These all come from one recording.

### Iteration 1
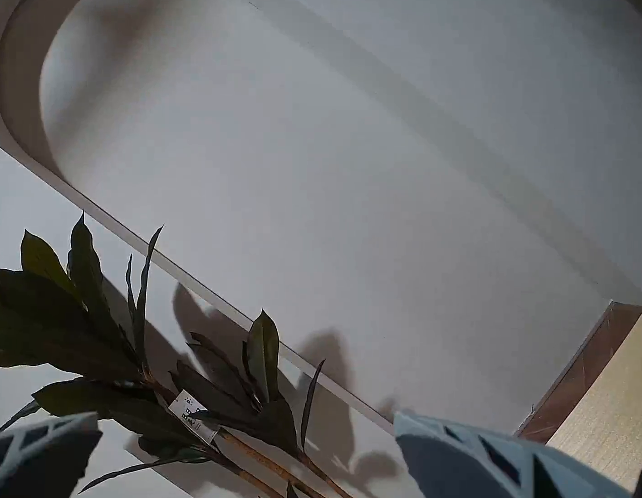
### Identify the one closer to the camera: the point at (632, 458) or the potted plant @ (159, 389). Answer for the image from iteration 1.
the point at (632, 458)

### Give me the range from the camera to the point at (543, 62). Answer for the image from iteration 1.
1.30 m


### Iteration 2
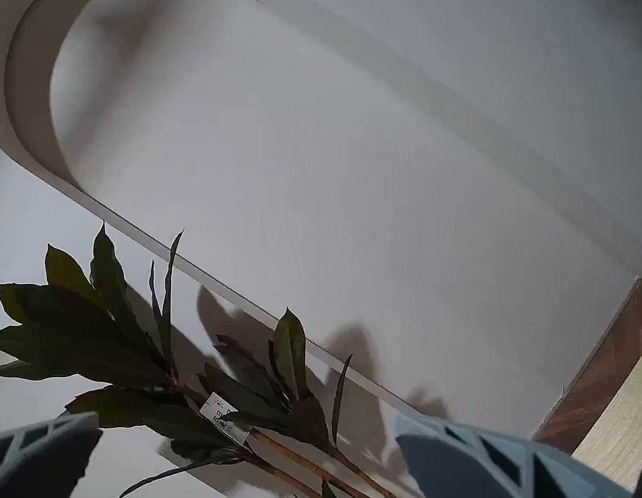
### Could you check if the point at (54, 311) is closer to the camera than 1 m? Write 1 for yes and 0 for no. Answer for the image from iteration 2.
1

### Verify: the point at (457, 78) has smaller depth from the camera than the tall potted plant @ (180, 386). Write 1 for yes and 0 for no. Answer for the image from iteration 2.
0

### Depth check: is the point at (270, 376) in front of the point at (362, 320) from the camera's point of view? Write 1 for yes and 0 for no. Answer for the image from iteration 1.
1

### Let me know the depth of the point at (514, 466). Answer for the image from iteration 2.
0.08 m

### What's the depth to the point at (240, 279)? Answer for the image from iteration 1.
1.36 m

